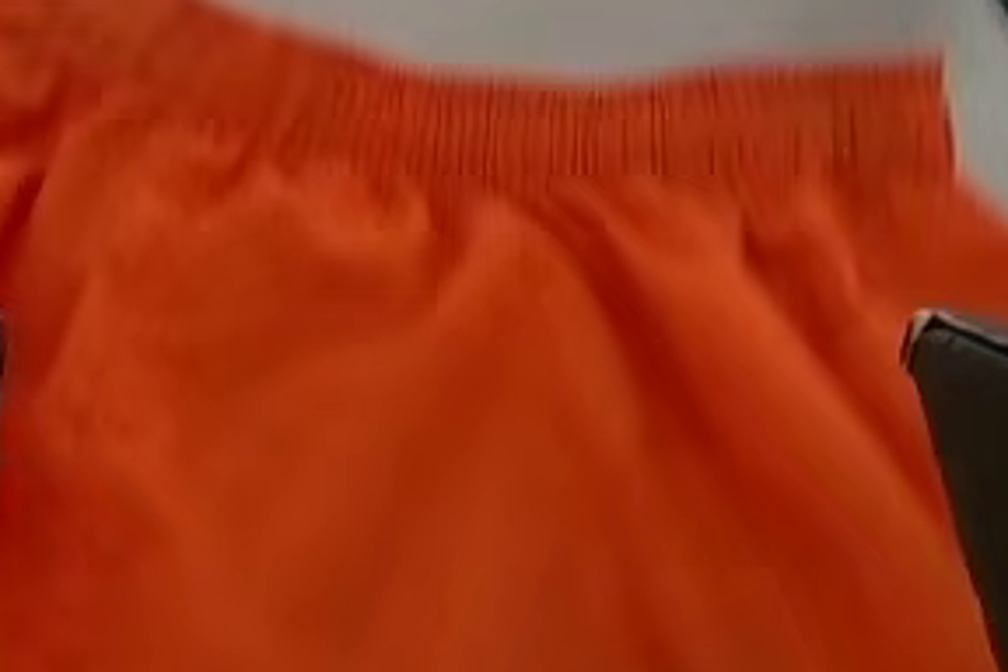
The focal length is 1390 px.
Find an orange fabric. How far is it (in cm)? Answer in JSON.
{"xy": [477, 652], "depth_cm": 19.7}
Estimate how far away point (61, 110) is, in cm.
31.0
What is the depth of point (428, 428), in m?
0.229
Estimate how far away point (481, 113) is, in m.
0.284
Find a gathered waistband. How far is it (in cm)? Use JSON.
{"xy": [134, 33], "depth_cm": 32.0}
